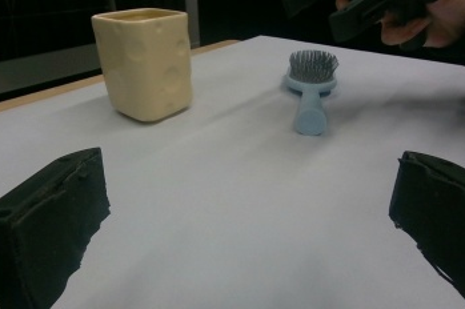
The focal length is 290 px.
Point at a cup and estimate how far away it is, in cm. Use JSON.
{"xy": [141, 35], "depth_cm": 28.0}
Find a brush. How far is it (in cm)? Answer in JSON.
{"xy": [309, 77], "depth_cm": 39.2}
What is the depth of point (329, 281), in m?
0.166
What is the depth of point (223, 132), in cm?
31.6
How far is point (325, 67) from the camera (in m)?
0.406
